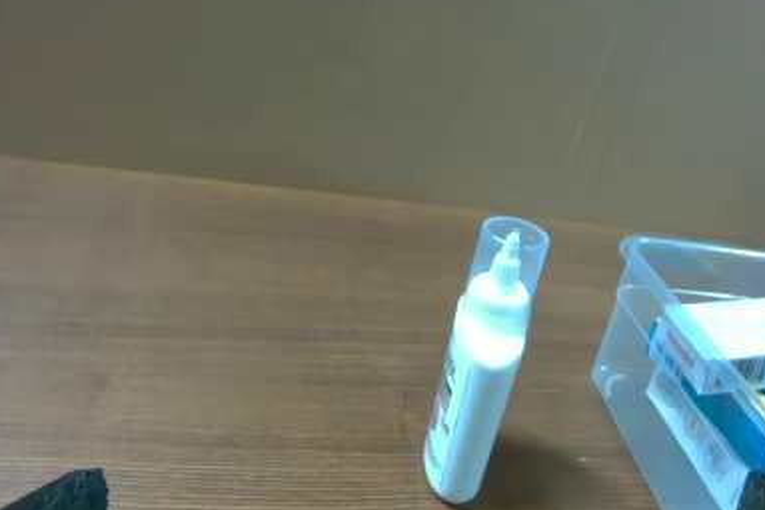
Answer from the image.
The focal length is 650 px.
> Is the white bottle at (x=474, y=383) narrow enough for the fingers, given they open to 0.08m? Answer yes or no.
yes
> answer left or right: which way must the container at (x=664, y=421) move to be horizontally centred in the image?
left
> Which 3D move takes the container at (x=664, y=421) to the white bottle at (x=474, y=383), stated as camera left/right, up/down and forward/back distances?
0.107m left, 0.032m up and 0.070m back
